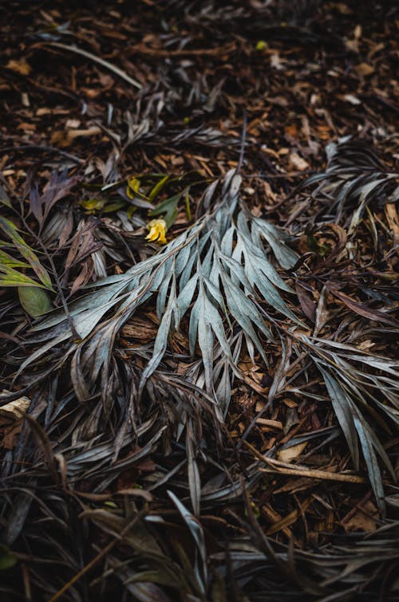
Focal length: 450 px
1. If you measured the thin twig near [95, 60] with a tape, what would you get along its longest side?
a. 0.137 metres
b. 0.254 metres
a
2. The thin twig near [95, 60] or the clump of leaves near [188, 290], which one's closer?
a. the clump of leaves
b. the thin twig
a
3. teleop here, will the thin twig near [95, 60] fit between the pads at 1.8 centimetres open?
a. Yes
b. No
a
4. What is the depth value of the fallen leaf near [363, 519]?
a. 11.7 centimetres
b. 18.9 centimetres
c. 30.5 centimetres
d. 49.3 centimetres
c
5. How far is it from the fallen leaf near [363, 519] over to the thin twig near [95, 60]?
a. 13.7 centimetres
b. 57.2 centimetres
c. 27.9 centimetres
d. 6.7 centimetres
b
